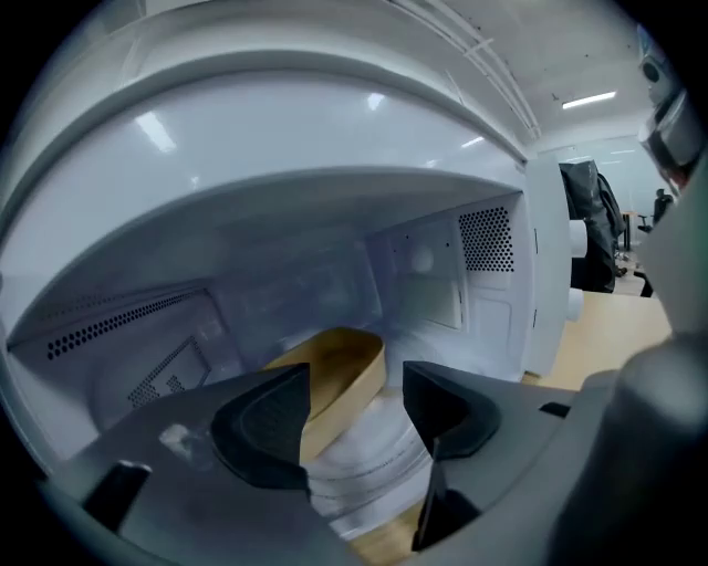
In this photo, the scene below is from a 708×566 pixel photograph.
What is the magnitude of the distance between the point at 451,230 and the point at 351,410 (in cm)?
19.4

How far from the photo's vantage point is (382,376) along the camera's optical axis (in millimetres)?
153

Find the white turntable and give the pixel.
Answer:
(371, 462)

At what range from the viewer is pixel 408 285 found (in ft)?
0.78

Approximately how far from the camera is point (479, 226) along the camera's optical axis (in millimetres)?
125

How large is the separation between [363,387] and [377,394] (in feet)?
0.12

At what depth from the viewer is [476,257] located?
13.8 centimetres

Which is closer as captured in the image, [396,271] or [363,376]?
[363,376]

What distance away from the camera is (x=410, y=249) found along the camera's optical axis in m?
0.21

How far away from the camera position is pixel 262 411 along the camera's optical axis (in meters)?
0.05

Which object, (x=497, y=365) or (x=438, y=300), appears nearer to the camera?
(x=497, y=365)

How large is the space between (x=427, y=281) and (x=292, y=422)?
19.8 cm

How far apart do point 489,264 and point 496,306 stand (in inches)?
1.66

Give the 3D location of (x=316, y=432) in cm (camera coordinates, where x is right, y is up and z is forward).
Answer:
(-2.9, -11.2, 9.7)

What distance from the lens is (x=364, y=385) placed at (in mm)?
132

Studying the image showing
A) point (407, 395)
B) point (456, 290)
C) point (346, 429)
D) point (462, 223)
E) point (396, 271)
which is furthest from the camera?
point (396, 271)

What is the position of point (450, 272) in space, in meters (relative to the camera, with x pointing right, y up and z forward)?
(0.104, 0.011, 0.170)

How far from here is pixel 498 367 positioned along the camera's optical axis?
0.14m
